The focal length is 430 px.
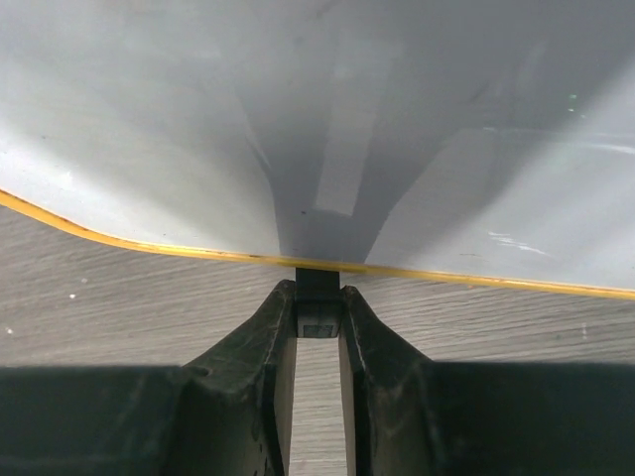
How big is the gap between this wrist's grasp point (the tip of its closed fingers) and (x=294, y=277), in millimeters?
16

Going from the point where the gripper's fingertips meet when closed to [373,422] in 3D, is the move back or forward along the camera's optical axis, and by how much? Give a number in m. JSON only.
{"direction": "back", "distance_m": 0.101}

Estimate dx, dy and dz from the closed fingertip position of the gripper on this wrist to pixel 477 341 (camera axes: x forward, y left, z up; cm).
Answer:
(1.3, -6.1, -2.0)

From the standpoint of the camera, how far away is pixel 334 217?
0.149 metres

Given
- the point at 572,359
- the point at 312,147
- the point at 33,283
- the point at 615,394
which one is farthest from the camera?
the point at 33,283

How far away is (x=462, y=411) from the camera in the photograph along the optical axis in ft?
0.105

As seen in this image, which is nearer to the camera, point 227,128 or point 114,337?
point 227,128

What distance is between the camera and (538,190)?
0.131m

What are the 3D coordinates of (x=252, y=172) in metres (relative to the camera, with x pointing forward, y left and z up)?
(0.144, 0.022, 0.022)

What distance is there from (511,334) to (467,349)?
1.7 cm

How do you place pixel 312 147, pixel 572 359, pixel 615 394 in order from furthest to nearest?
pixel 572 359 > pixel 312 147 > pixel 615 394

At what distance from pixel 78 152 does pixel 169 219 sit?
3.7cm

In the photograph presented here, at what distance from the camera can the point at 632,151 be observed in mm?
122

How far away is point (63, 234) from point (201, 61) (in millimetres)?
93

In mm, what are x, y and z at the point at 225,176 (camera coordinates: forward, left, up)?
(146, 31, 21)

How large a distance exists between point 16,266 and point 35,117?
7.0 centimetres

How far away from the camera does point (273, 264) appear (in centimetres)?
16.0

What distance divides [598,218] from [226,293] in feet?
0.435

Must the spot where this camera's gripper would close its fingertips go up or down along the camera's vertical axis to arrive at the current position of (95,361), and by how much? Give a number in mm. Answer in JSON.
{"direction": "down", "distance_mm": 37}

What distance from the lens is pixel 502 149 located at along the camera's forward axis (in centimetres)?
12.5

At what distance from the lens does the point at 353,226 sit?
0.490 ft

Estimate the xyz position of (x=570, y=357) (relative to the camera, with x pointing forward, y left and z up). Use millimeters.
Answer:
(159, -96, -45)

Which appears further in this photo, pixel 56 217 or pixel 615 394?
pixel 56 217

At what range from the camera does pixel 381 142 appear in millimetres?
131

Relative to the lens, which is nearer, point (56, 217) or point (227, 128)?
point (227, 128)

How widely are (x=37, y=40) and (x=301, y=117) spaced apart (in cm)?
8.3

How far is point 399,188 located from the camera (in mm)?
138
